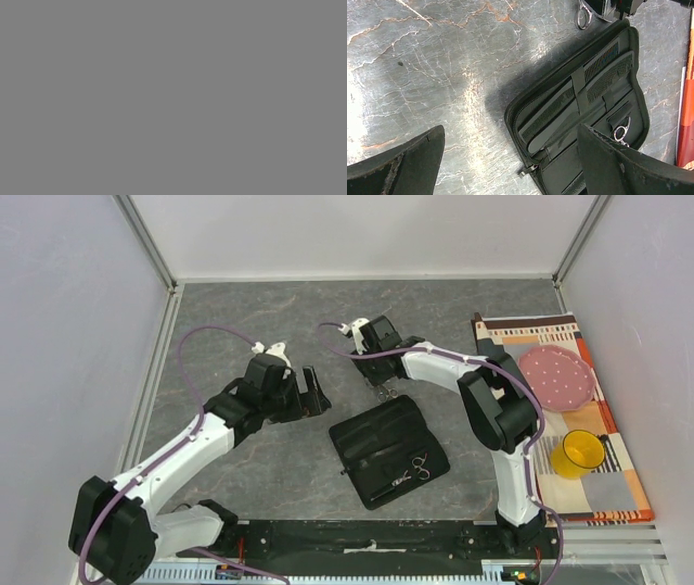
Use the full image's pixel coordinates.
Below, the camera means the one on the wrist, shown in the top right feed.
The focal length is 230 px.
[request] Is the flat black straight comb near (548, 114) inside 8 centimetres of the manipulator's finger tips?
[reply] no
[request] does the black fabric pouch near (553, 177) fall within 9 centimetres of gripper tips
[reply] no
